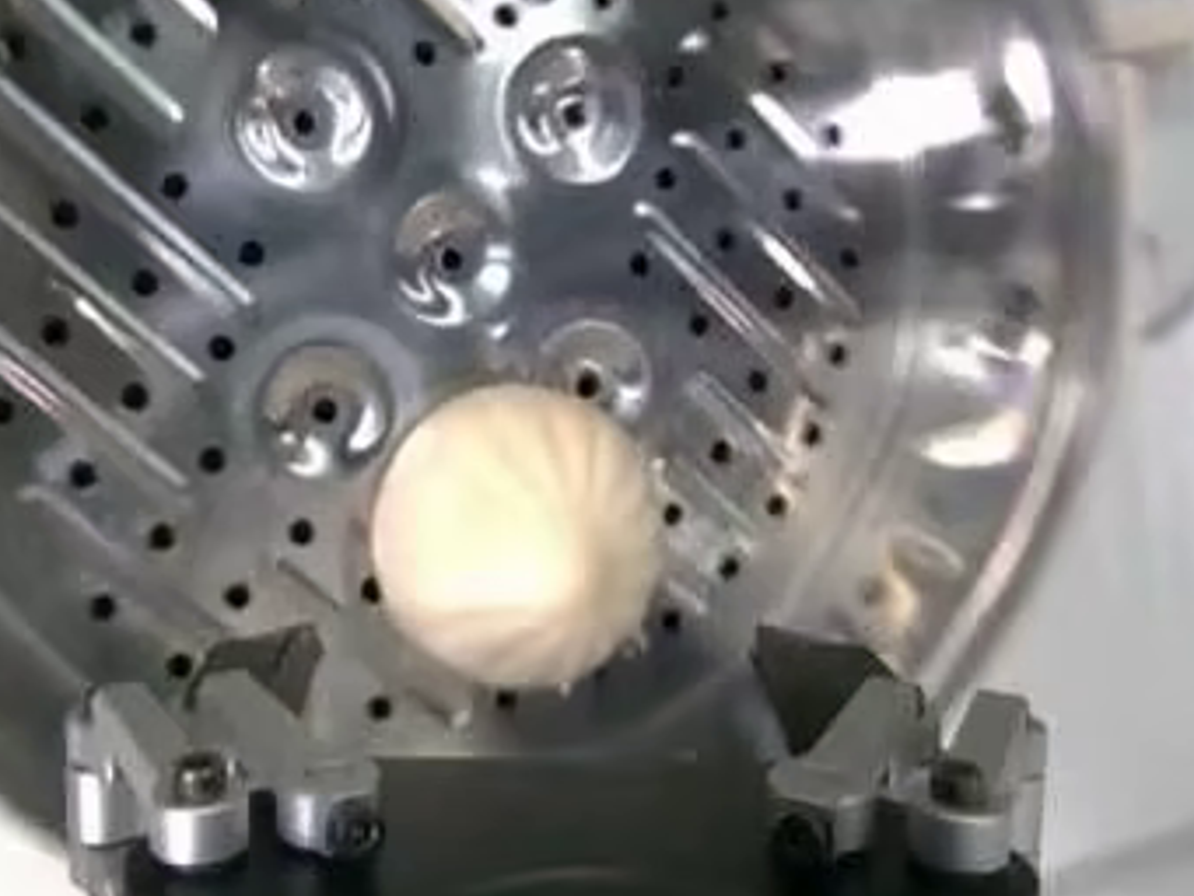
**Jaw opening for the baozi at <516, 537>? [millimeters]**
72 mm.

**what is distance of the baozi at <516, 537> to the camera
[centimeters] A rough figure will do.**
27 cm.

